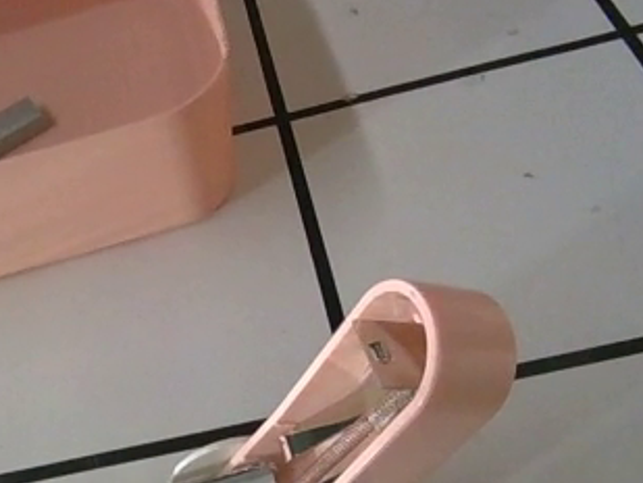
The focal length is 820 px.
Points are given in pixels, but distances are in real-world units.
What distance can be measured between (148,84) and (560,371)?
154 mm

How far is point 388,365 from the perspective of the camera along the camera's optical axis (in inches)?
4.78

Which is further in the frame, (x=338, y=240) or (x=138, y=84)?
(x=138, y=84)

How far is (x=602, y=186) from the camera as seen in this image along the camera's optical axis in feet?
0.72

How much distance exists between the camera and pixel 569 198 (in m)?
0.22

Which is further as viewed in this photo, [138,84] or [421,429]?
[138,84]

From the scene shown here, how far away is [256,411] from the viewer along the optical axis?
18.7cm

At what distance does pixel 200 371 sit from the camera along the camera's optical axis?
196 mm

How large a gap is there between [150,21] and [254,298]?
4.94 inches

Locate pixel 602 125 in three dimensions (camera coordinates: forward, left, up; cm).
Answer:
(23.4, -7.3, 2.9)

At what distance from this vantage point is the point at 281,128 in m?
0.25

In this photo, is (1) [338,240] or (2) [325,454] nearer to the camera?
(2) [325,454]

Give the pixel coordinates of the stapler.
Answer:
(361, 429)

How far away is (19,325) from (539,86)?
158mm

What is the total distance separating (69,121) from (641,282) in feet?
0.56

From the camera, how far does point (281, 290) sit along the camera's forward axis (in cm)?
20.9

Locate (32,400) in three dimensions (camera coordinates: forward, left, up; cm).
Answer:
(19.4, 7.2, -3.9)

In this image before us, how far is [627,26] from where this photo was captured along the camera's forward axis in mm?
259
